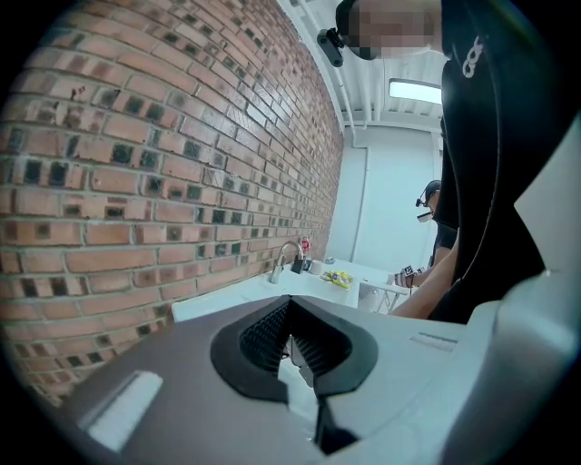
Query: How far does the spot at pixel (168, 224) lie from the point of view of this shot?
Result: That's 299 millimetres.
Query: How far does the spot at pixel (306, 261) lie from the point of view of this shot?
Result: That's 1035 millimetres.
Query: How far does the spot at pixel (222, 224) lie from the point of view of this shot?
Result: That's 459 millimetres.
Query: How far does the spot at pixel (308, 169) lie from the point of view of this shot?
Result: That's 949 millimetres.
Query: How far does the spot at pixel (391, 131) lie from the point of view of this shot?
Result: That's 1452 millimetres.
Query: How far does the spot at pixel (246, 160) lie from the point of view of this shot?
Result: That's 480 millimetres.
